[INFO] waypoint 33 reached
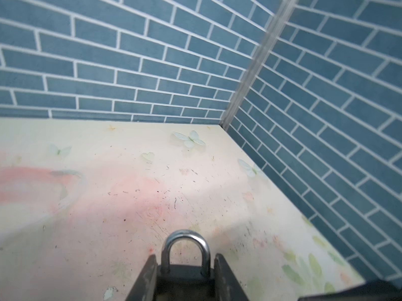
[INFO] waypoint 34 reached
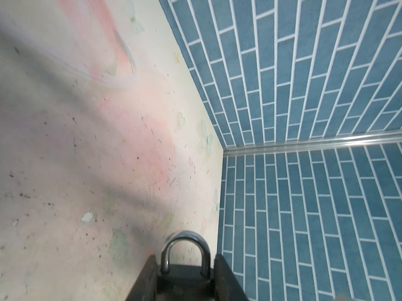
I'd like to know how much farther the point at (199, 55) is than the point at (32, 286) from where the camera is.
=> Looks like 36.3 cm.
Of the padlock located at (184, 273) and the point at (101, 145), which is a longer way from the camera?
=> The point at (101, 145) is the more distant one.
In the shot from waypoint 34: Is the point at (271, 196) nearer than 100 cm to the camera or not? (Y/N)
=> Y
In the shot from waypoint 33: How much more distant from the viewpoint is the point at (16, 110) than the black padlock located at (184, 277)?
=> Just about 29.1 cm.
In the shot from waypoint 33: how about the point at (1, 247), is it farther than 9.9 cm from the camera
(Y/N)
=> Y
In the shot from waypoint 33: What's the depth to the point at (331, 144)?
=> 53.0 cm, roughly.
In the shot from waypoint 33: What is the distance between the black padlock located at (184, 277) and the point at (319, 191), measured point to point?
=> approx 60.3 cm
